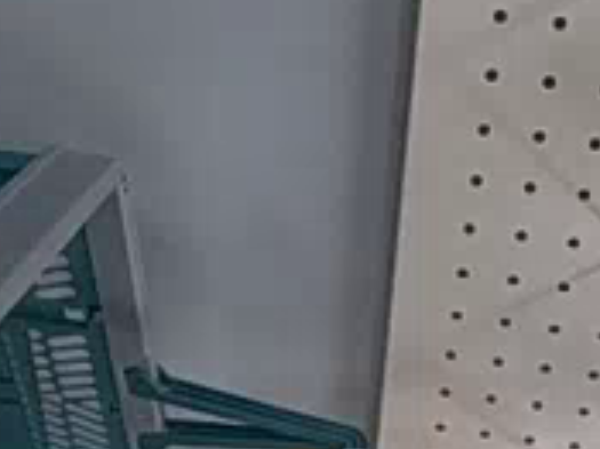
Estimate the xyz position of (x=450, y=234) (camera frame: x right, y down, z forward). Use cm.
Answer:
(8.5, 0.6, 41.1)

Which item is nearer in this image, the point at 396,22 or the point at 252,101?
the point at 396,22

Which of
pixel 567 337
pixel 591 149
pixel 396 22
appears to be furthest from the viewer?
pixel 567 337

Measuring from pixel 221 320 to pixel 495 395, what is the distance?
190 millimetres

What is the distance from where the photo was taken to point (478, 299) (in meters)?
0.426

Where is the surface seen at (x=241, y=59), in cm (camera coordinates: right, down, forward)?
(-3.1, -9.3, 42.7)

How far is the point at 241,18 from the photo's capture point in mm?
416

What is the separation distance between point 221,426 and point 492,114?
0.712 feet

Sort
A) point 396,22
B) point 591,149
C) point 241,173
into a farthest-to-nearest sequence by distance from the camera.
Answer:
point 241,173
point 396,22
point 591,149

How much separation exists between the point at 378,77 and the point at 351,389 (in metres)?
0.221

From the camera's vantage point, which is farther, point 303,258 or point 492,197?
point 303,258

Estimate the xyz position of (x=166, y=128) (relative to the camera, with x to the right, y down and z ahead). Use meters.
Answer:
(-0.078, -0.057, 0.459)

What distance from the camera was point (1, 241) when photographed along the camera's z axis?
0.264 metres

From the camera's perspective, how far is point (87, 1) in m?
0.435

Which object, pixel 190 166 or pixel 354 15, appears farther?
pixel 190 166

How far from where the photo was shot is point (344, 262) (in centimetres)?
46.9

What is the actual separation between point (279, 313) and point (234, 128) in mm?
130

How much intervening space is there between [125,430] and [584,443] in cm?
27.8

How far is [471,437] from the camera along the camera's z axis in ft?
1.547

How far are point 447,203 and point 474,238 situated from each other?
0.026 m

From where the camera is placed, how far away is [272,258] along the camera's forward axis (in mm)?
483

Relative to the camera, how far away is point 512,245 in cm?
40.5

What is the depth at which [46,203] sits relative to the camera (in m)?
0.282
